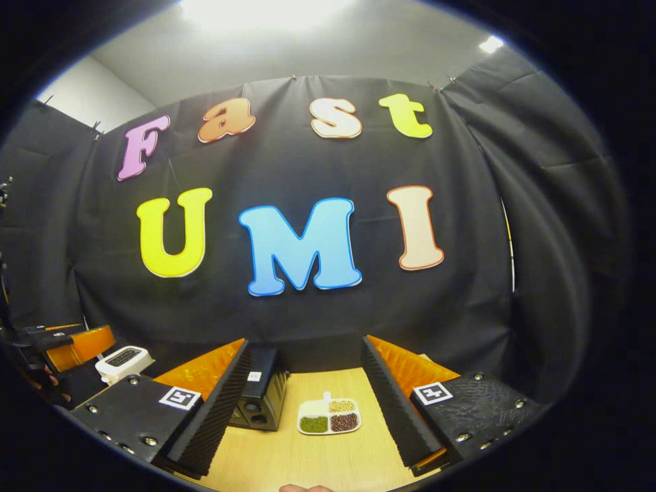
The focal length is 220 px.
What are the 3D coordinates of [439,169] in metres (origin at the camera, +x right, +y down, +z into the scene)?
(0.407, -0.308, 0.665)

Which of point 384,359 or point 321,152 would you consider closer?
point 384,359

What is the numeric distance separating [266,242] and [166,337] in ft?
1.794

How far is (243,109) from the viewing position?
630 millimetres

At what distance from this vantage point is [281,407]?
0.419m

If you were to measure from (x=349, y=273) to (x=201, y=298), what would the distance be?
0.460m

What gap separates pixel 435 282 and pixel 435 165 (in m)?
0.457

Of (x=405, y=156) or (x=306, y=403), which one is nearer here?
(x=306, y=403)

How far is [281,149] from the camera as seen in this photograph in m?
0.623

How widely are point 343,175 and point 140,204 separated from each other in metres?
0.723

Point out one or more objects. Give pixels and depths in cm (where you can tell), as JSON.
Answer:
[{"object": "oven", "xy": [261, 395], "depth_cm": 31.7}, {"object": "wooden table", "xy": [299, 458]}, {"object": "toaster", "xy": [123, 362]}]

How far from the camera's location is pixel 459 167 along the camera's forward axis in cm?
66.4

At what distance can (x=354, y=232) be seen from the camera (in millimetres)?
626

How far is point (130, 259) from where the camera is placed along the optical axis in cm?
53.6

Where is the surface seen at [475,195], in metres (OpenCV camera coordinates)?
(0.549, -0.208, 0.649)

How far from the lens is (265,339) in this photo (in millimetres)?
594

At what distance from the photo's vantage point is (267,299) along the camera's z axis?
0.599 meters
